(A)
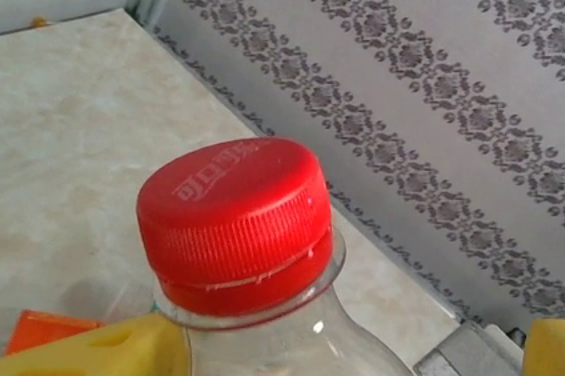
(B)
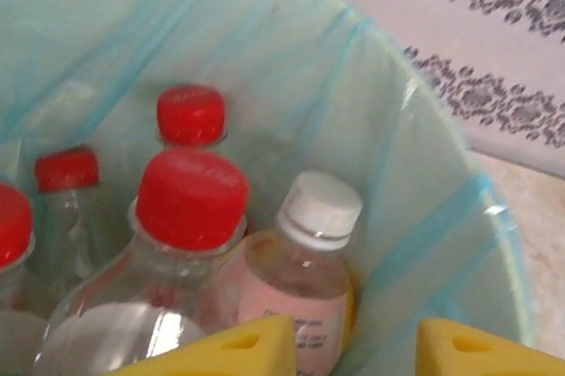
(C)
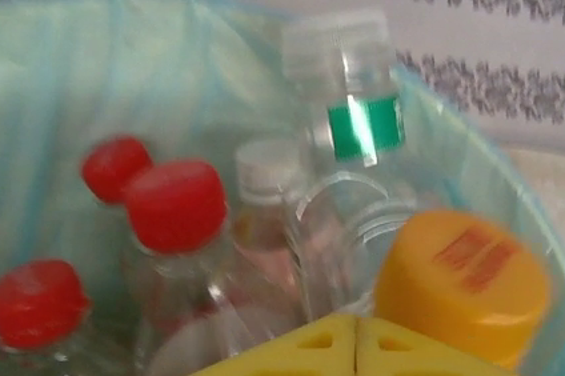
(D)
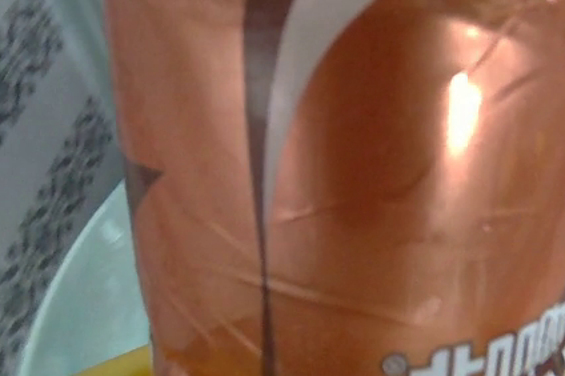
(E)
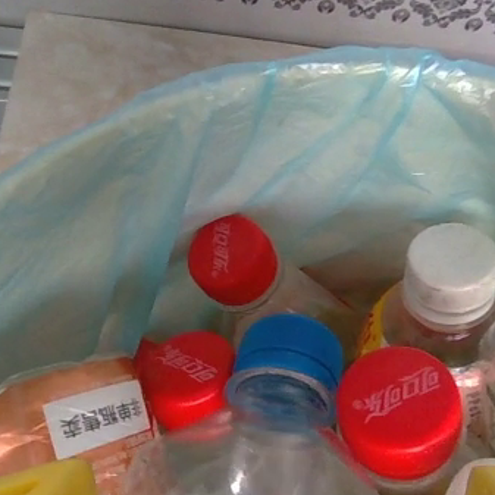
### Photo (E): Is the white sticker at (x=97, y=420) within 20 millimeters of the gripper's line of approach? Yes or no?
No

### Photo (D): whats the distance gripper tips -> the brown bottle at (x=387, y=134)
55 millimeters

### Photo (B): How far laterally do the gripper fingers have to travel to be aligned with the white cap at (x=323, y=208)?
13 millimeters left

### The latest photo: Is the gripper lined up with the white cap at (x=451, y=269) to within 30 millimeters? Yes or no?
No

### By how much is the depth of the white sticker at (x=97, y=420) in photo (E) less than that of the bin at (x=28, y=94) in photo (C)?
70 millimeters

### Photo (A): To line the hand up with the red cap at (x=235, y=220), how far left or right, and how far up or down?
18 millimeters left and 28 millimeters up

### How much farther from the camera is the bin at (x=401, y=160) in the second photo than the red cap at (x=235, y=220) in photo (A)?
122 millimeters

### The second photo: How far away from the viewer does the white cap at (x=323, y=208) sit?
201 millimeters

